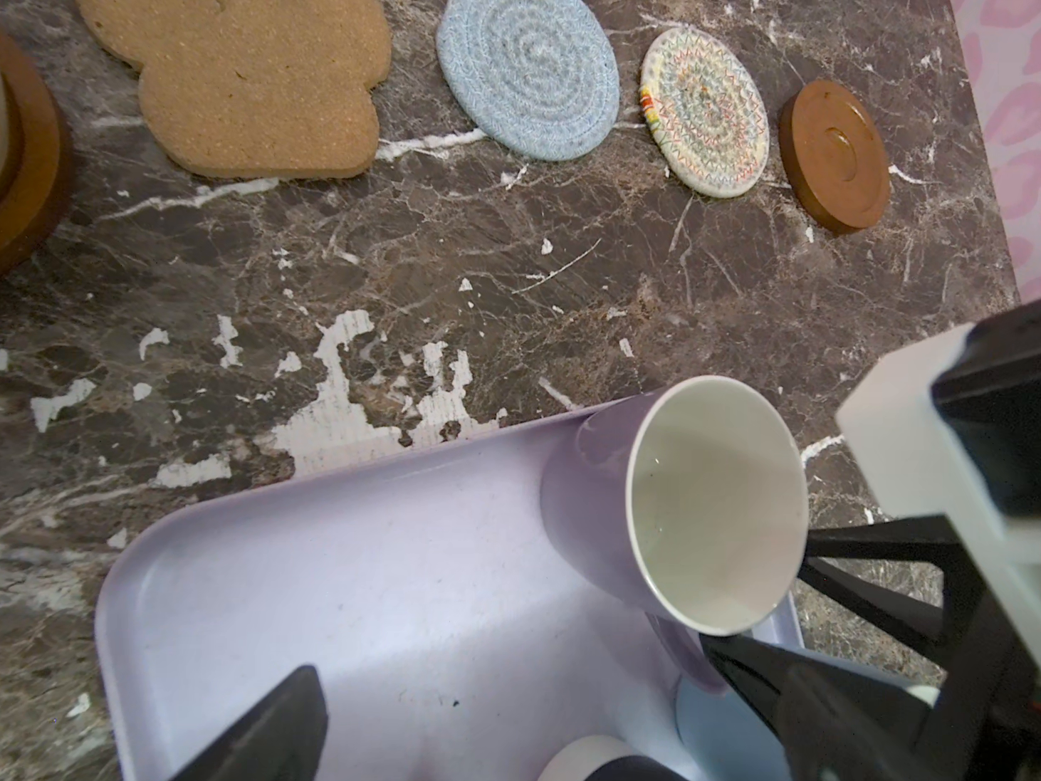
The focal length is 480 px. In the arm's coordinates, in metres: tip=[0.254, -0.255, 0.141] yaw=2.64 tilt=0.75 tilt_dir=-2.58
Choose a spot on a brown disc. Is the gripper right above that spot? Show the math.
Brown disc: at (37, 181)
Spot straight below the gripper: (421, 594)
Offset right in the picture: about -0.140 m
Offset up in the picture: about 0.141 m
Picture right, in the arm's axes = (cos(yaw), sin(yaw)) = (cos(2.64), sin(2.64)) = (-0.877, 0.481)
Picture up, in the arm's axes = (-sin(yaw), cos(yaw)) = (-0.481, -0.877)
Move = offset right * picture right + offset up * picture up = -0.140 * (-0.877, 0.481) + 0.141 * (-0.481, -0.877) = (0.055, -0.191) m
New position = tip + move = (0.254, -0.255) + (0.055, -0.191) = (0.309, -0.446) m
Distance to move = sqrt(0.055^2 + (-0.191)^2) = 0.199 m
Lined up (within 0.02 m)? 0.199 >= 0.02, so no
